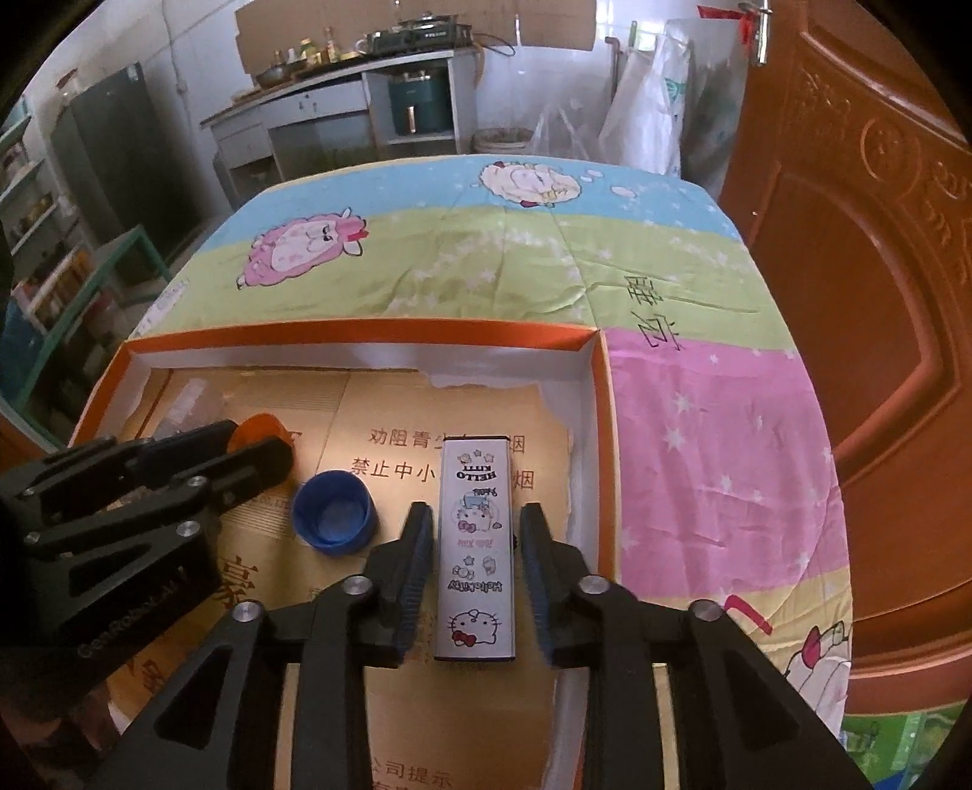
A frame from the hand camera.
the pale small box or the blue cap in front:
The pale small box
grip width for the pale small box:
2.4 cm
